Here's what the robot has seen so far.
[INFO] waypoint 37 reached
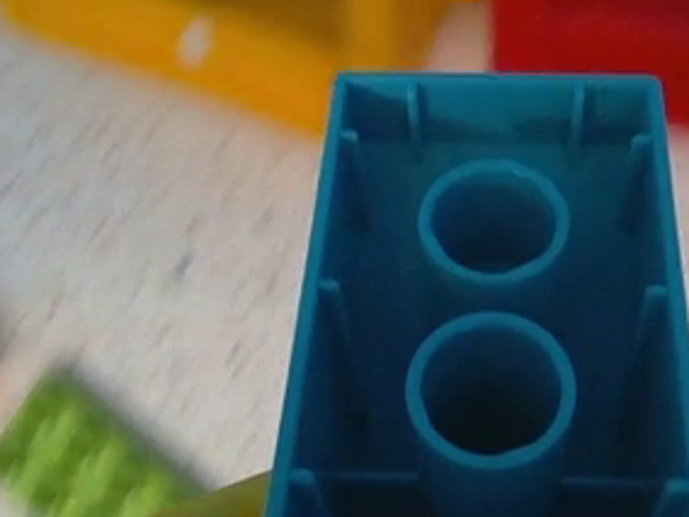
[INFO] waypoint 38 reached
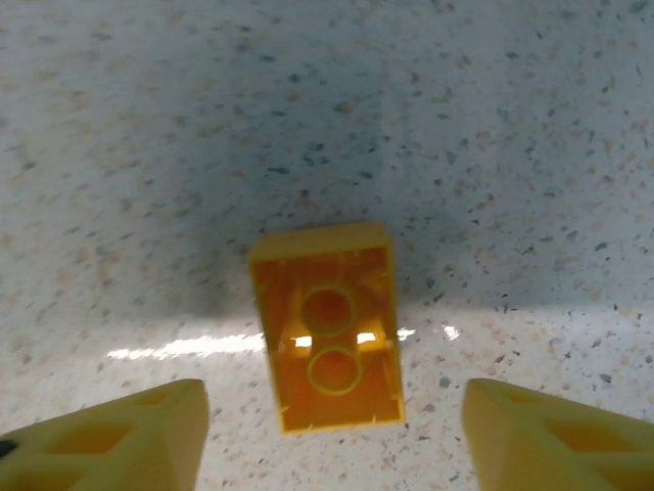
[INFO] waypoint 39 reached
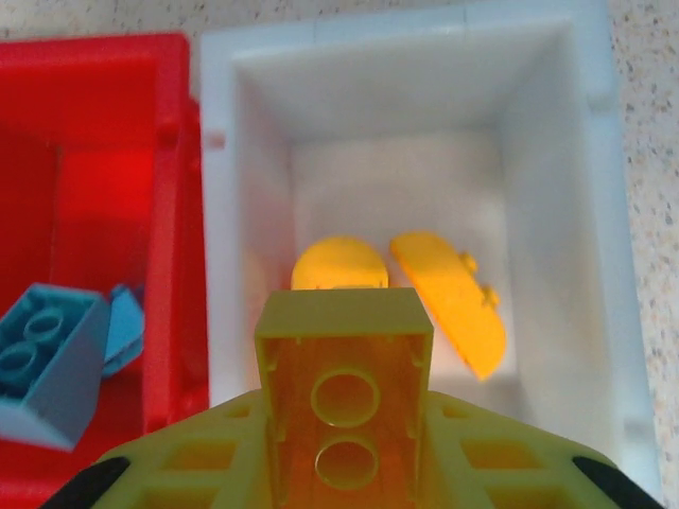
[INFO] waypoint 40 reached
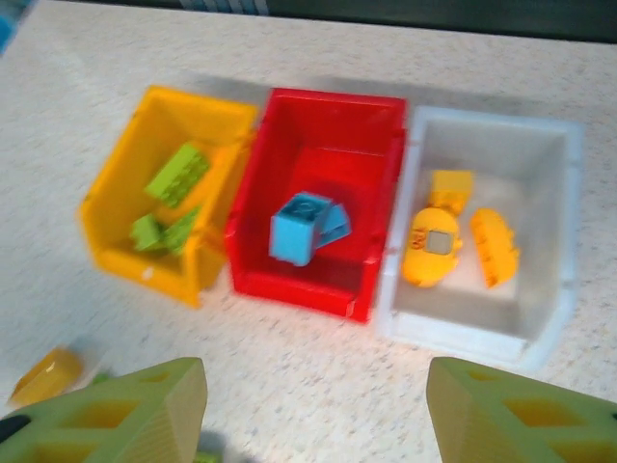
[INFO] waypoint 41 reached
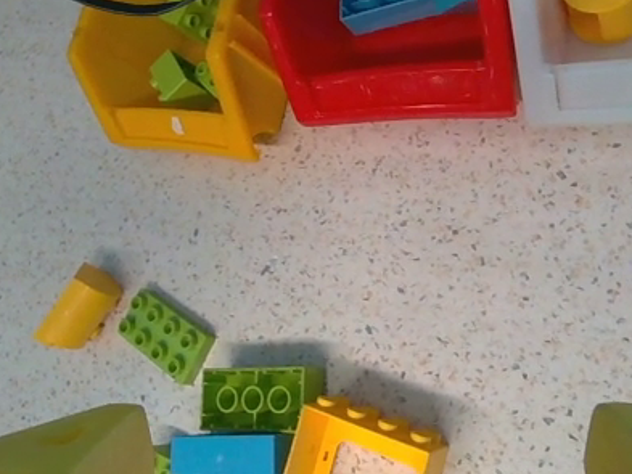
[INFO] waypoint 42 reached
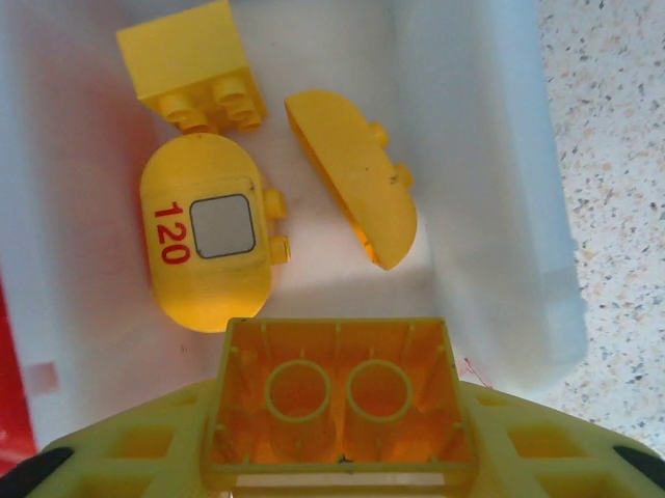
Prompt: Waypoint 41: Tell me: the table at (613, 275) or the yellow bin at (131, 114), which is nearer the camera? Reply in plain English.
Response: Checking the table at (613, 275) against the yellow bin at (131, 114), the one with less depth is the table.

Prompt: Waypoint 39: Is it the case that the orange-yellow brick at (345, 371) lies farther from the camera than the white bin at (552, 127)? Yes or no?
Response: No

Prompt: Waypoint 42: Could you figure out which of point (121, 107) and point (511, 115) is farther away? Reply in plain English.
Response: Between point (121, 107) and point (511, 115), the object deeper in the scene is point (121, 107).

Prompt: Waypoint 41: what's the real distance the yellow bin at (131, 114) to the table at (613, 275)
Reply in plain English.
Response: Measured in 3D, the distance from the yellow bin at (131, 114) to the table at (613, 275) is 28.8 cm.

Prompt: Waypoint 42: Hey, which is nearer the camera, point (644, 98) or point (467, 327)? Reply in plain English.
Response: Comparing point (644, 98) and point (467, 327), the smaller distance from the camera belongs to point (467, 327).

